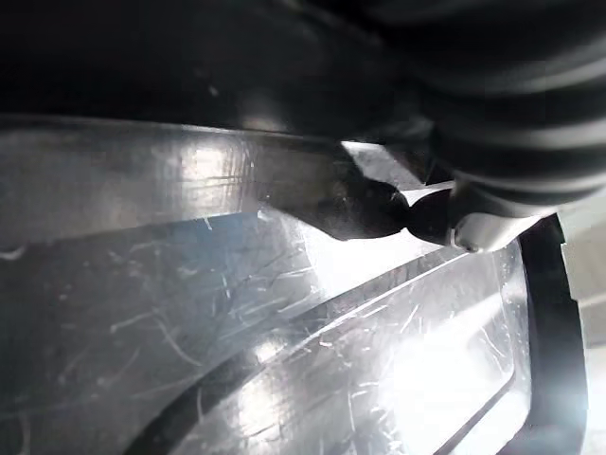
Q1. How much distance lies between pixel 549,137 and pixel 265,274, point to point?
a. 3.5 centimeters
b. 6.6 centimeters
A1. b. 6.6 centimeters

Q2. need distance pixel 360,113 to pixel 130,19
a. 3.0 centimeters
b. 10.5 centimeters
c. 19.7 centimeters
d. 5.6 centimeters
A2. d. 5.6 centimeters

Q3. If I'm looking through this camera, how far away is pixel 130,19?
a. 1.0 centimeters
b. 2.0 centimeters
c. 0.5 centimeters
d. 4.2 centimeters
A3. d. 4.2 centimeters

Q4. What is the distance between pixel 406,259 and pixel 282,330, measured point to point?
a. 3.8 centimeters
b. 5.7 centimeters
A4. b. 5.7 centimeters

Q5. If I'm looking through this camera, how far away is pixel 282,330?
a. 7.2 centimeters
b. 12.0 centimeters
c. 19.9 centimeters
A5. a. 7.2 centimeters

